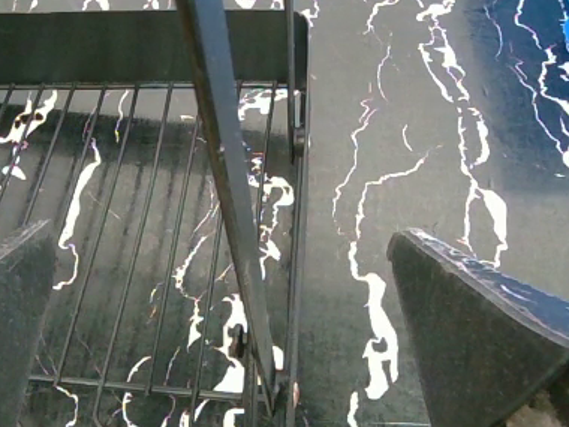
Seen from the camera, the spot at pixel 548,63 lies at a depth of 0.329 m.
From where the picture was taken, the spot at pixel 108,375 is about 0.235 m away.
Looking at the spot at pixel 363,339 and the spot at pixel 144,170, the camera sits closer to the spot at pixel 363,339.
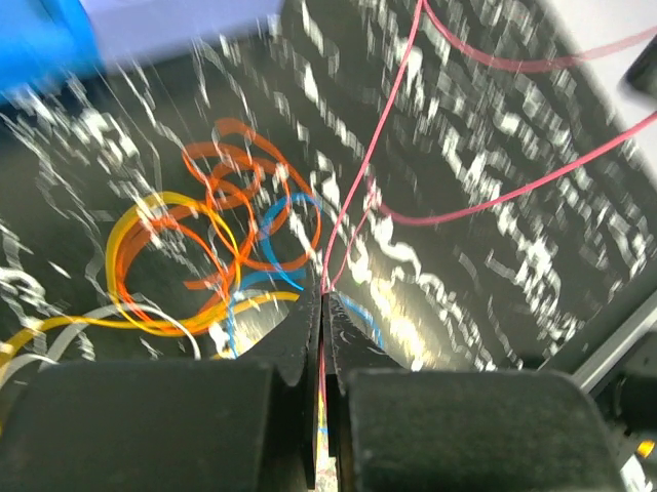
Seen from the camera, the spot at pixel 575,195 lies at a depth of 0.470 m.
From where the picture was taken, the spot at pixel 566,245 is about 0.447 m away.
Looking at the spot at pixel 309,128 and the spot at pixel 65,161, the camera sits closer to the spot at pixel 65,161.
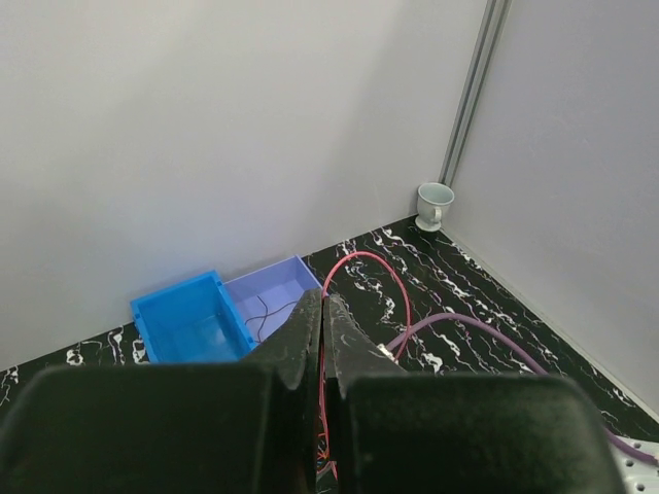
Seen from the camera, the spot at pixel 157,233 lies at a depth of 0.675 m.
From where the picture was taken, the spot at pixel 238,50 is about 0.554 m away.
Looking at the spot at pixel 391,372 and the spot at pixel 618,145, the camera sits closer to the spot at pixel 391,372.
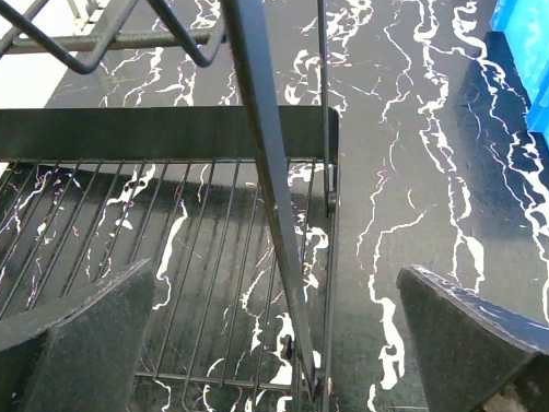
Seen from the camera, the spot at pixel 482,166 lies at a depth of 0.307 m.
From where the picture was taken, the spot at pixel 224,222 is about 0.292 m away.
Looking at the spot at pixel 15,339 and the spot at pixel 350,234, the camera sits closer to the spot at pixel 15,339.
